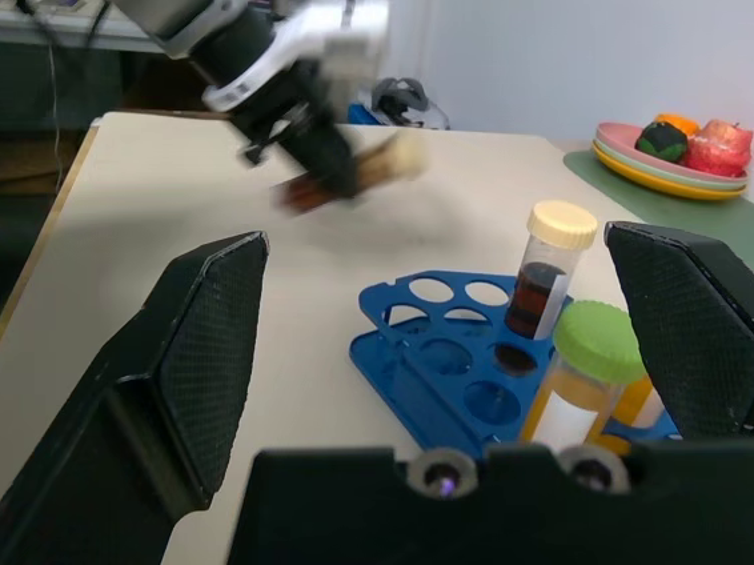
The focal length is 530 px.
width of the cream cap at pixel 561,224:
32 mm
the cream cap at pixel 561,224 camera distance:
258 mm
